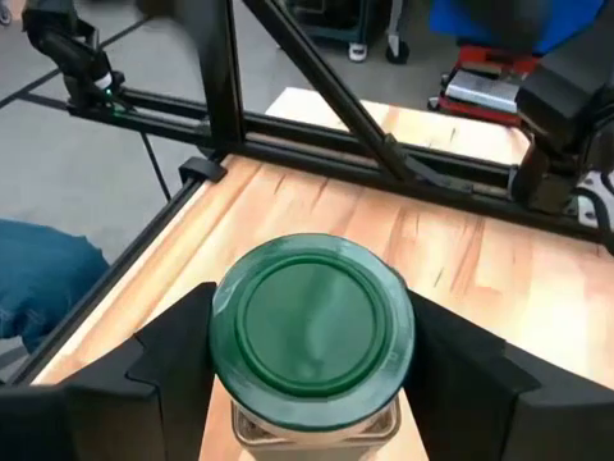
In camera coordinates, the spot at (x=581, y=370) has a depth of 14 inches.
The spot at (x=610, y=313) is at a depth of 15 inches.
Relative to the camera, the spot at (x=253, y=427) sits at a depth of 4 inches.
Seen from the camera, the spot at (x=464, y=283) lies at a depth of 16 inches.
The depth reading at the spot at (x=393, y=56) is 92 inches.
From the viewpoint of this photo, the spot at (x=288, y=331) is 3 inches away.
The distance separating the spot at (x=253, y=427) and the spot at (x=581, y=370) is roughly 14 inches.
